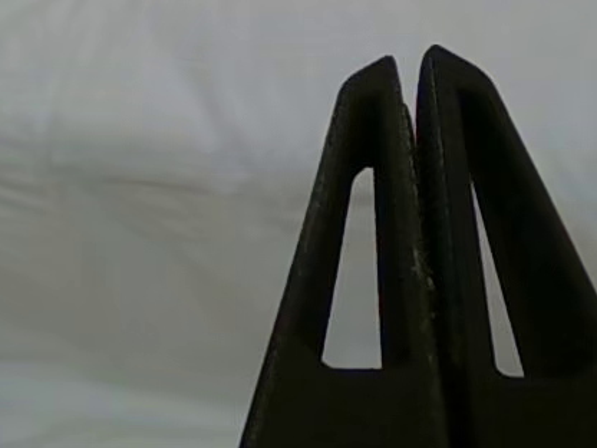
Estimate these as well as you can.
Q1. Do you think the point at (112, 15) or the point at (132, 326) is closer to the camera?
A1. point at (112, 15)

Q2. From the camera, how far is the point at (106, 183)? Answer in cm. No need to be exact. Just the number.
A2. 45

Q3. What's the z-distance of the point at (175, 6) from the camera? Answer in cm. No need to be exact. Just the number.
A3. 45

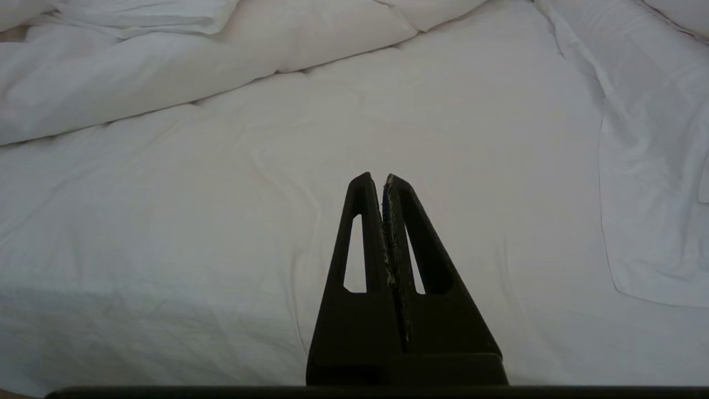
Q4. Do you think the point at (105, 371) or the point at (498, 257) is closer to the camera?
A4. point at (498, 257)

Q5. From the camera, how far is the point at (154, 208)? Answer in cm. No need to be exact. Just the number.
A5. 38

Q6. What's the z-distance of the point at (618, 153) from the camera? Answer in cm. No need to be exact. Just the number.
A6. 42

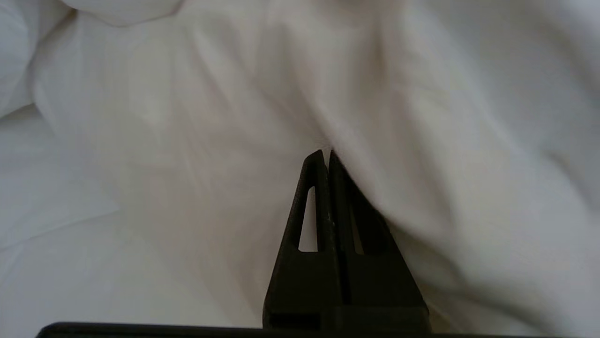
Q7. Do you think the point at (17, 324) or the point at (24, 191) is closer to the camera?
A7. point at (17, 324)

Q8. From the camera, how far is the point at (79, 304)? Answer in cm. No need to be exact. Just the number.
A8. 26

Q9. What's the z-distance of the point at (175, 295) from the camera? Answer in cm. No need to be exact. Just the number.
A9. 27

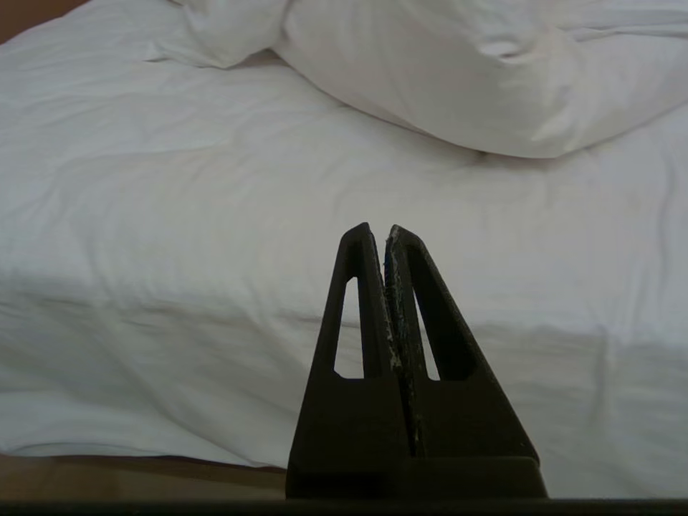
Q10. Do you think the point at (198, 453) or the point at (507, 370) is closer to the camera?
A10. point at (507, 370)

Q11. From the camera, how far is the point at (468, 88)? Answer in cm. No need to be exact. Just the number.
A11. 38

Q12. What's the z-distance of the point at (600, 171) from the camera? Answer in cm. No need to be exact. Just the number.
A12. 47

